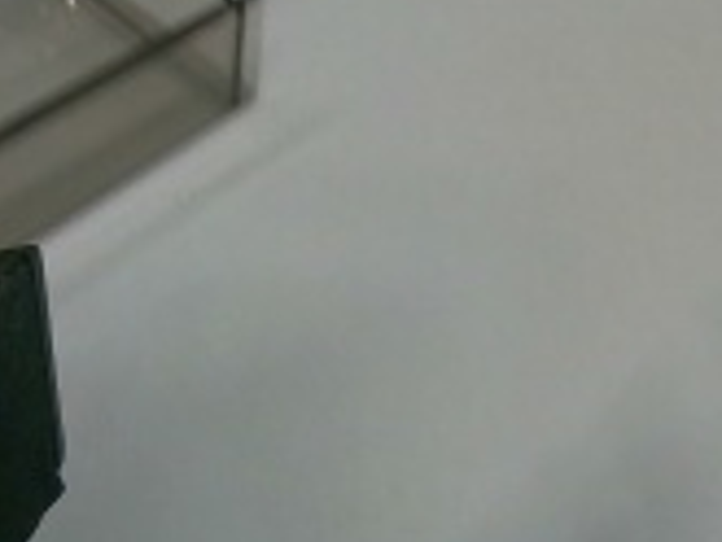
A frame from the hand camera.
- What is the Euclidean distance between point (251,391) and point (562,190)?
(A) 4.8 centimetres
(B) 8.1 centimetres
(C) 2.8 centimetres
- B
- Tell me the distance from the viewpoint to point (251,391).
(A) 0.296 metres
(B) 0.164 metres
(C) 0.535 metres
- B
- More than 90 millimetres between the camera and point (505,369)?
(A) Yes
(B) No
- A
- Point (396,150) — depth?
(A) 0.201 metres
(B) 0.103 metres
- A
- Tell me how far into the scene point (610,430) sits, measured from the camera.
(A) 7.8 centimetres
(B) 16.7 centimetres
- B
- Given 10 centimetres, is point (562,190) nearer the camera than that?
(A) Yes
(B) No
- B
